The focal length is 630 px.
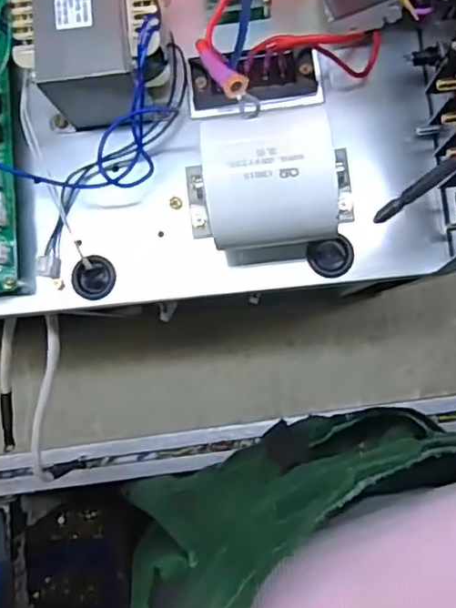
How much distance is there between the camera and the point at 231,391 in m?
0.676

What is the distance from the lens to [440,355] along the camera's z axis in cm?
64.4

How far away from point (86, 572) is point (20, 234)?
29.93 inches

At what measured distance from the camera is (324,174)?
33.2 cm

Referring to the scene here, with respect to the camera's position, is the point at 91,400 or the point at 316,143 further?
the point at 91,400

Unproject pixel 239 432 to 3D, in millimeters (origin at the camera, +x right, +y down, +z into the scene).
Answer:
(12, 126, 644)

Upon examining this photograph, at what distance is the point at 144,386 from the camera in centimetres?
68.9

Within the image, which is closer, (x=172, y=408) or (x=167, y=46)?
(x=167, y=46)

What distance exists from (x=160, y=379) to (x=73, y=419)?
10.1cm

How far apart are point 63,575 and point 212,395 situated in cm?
52.2

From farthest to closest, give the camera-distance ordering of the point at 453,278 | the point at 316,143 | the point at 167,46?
1. the point at 453,278
2. the point at 167,46
3. the point at 316,143

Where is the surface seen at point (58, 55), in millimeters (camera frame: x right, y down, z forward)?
(-94, -137, 336)

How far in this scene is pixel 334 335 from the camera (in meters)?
0.656

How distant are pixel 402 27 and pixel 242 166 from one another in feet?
0.585

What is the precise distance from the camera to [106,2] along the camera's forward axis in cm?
34.1

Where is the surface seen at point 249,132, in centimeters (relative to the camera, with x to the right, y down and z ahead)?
(1.2, -9.5, 33.9)

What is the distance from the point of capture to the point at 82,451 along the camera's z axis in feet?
2.194

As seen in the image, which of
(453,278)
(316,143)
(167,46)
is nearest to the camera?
(316,143)

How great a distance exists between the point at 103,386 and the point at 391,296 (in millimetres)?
317

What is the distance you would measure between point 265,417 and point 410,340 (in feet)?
0.551

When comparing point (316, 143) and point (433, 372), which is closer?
point (316, 143)

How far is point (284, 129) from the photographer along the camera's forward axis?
0.337 metres

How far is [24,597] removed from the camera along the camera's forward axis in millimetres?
655
